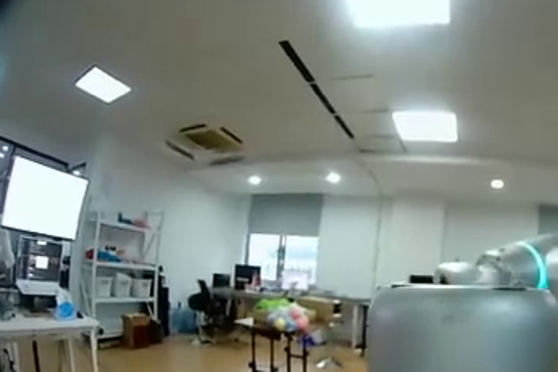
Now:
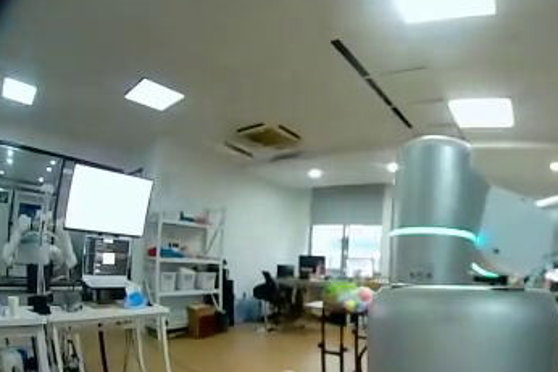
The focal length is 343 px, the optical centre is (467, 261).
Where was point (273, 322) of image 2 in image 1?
[207, 334]
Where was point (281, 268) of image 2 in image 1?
[217, 277]
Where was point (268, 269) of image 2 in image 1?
[204, 278]
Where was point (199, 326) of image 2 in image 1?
[133, 336]
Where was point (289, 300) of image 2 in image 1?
[223, 312]
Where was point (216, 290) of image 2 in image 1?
[152, 298]
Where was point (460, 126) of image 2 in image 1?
[402, 138]
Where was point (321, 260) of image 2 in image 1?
[257, 270]
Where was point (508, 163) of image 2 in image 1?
[449, 178]
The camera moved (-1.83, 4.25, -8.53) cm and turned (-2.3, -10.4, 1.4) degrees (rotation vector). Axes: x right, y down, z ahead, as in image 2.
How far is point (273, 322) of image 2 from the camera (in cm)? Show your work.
Match in image 1: (207, 334)
Lens distortion: too large to triangulate
Depth by eye ≈ 474.4 cm
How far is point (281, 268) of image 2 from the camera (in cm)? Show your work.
Match in image 1: (217, 277)
Lens distortion: too large to triangulate
Depth by eye ≈ 509.9 cm
